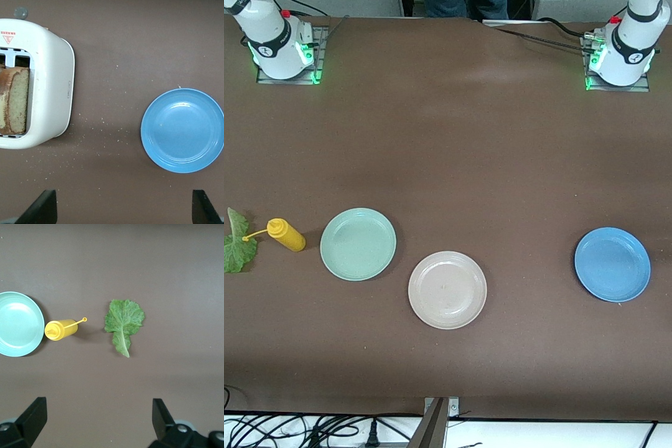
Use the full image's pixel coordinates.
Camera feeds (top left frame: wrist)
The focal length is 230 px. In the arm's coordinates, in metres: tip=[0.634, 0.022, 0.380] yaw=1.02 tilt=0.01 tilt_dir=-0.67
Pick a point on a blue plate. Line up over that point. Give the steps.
Blue plate: pixel (183, 130)
Where the gripper would land: (135, 118)
Offset right in the picture ≈ 0.114 m
Offset up in the picture ≈ -0.030 m
Picture right, in the arm's axes = (cos(yaw), sin(yaw)) = (cos(1.02), sin(1.02)) = (0.523, 0.852)
Picture up, in the arm's axes = (-sin(yaw), cos(yaw)) = (-0.852, 0.523)
Move = offset right × picture right + offset up × picture up = 0.114 × (0.523, 0.852) + (-0.030) × (-0.852, 0.523) = (0.085, 0.081) m
New position = tip + move = (0.634, 0.022) + (0.085, 0.081) = (0.719, 0.103) m
Distance to move = √(0.085² + 0.081²) = 0.117 m
Lined up before moving (within 0.02 m)? 0.117 ≥ 0.02, so no
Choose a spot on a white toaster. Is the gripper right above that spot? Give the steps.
White toaster: pixel (52, 81)
Where the gripper would land: (135, 118)
Offset right in the picture ≈ -0.142 m
Offset up in the picture ≈ 0.088 m
Picture right, in the arm's axes = (cos(yaw), sin(yaw)) = (cos(1.02), sin(1.02)) = (0.523, 0.852)
Picture up, in the arm's axes = (-sin(yaw), cos(yaw)) = (-0.852, 0.523)
Move = offset right × picture right + offset up × picture up = -0.142 × (0.523, 0.852) + 0.088 × (-0.852, 0.523) = (-0.149, -0.075) m
New position = tip + move = (0.634, 0.022) + (-0.149, -0.075) = (0.485, -0.053) m
Distance to move = √((-0.149)² + (-0.075)²) = 0.167 m
Lined up (within 0.02 m)? 0.167 ≥ 0.02, so no
